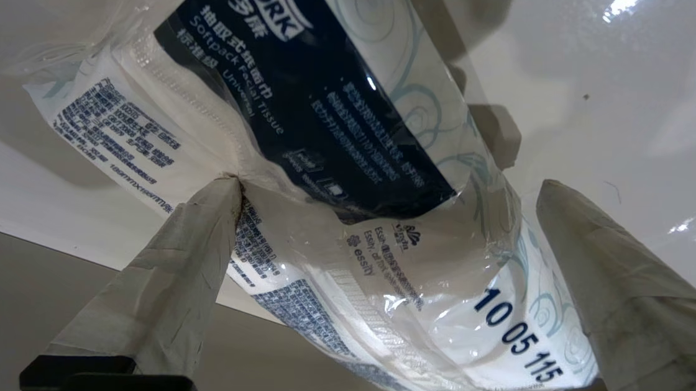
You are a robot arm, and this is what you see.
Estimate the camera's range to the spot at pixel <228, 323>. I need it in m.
0.203 metres
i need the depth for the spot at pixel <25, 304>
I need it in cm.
16.2 centimetres
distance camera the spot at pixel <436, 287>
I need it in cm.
11.6 centimetres
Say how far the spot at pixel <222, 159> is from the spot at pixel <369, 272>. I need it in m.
0.057 metres
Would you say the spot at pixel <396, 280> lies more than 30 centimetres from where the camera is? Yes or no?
no
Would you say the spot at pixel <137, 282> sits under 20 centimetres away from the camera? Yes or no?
yes
